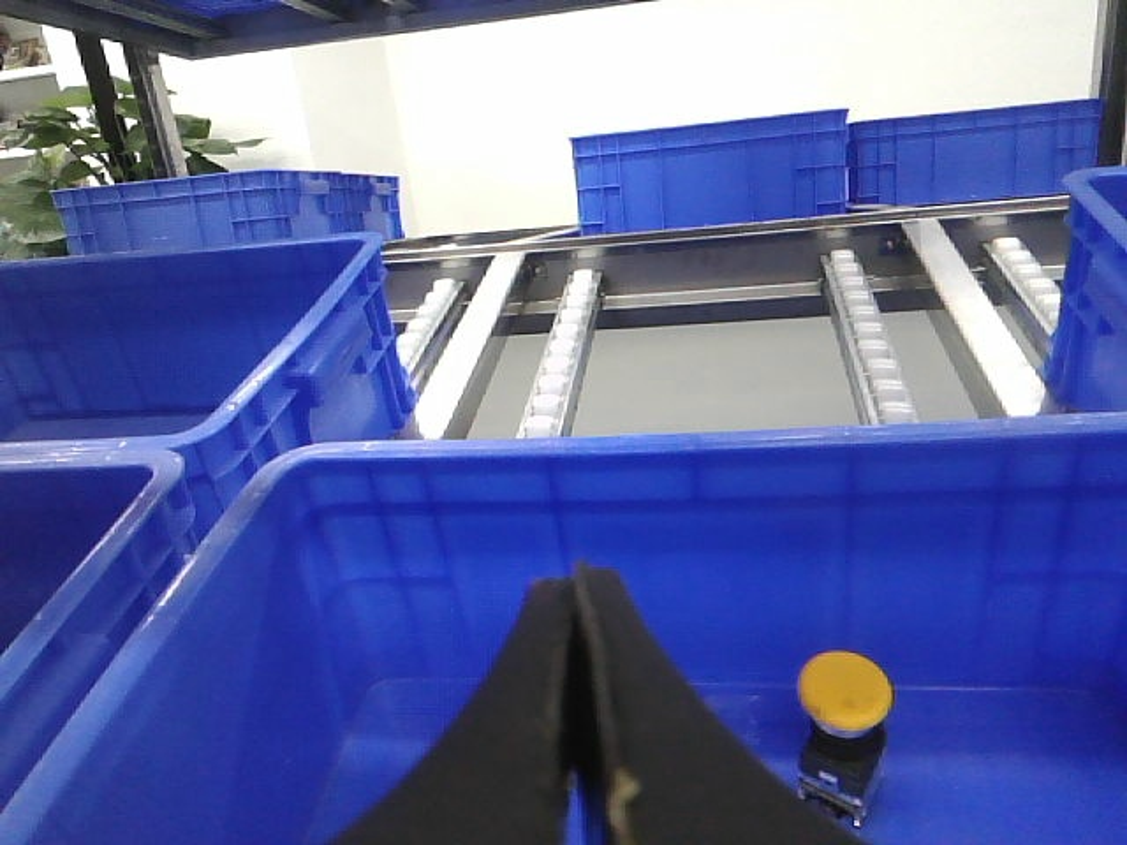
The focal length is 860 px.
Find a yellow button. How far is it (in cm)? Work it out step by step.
Position in the image: (842, 687)
Edges: (798, 691), (891, 691)
Apparent span = 891 - 798 = 93 px
Actual span ≈ 3.8 cm
Depth = focal length * actual span / apparent span = 860 * 3.8 / 93 = 35.1 cm
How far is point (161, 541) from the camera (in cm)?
43.0
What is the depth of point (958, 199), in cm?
165.7
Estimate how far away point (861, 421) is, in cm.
73.1
